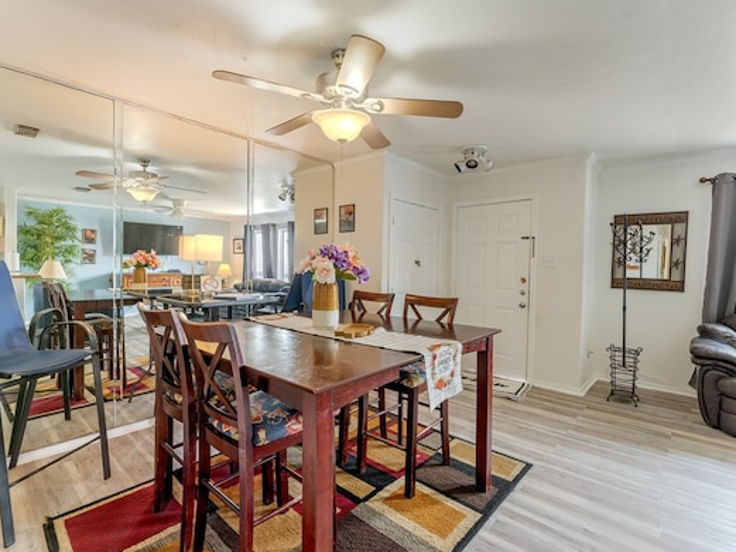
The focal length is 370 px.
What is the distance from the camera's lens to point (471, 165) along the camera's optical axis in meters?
3.44

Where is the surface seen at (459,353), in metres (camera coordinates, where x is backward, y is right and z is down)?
(-1.79, 0.45, 0.38)

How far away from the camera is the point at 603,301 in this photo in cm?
404

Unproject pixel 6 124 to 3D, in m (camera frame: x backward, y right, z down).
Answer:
(-2.60, -2.50, -1.05)

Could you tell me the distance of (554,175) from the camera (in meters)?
3.73

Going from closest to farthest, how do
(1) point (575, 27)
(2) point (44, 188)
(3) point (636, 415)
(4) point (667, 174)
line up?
(1) point (575, 27) < (2) point (44, 188) < (3) point (636, 415) < (4) point (667, 174)

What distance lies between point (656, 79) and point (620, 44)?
0.53 meters

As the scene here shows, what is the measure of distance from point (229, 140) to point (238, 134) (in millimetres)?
88

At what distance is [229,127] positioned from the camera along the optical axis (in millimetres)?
3077

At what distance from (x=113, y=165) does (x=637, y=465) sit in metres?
4.11

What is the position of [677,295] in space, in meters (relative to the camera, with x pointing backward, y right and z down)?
(-3.64, 3.14, 0.20)

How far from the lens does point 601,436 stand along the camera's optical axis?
2669 mm

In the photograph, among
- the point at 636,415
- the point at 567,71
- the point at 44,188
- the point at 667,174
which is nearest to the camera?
the point at 567,71

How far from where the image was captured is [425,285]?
14.0ft

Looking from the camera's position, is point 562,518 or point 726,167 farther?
point 726,167

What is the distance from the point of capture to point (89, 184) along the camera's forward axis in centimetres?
269

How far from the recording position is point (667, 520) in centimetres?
179

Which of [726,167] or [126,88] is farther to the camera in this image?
[726,167]

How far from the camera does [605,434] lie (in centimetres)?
272

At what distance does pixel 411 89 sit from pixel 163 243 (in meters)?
2.27

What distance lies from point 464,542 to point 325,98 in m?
2.19

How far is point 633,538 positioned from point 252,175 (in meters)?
3.64

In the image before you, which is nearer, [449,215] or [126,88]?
[126,88]
